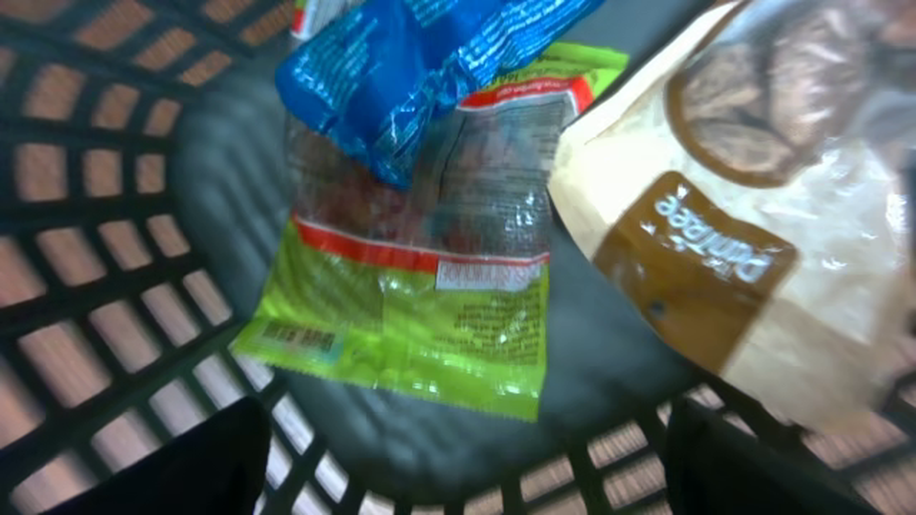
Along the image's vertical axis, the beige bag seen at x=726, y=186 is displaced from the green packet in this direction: up.
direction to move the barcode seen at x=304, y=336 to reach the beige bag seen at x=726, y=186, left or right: right
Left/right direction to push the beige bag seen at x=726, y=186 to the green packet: left.
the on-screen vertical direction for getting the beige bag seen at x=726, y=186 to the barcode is down
